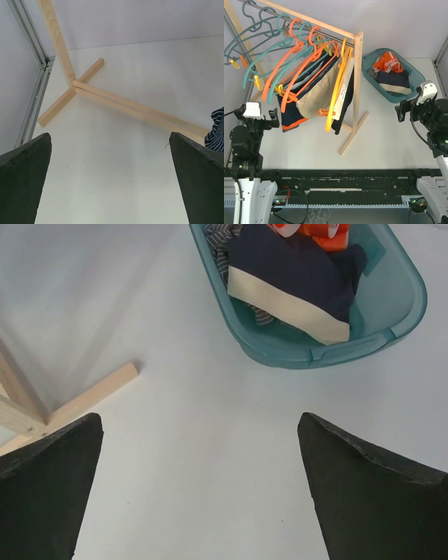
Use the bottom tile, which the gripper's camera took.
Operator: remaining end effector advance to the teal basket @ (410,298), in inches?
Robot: 8.5 in
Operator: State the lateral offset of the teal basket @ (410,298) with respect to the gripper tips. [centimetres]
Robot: right by 23.1 cm
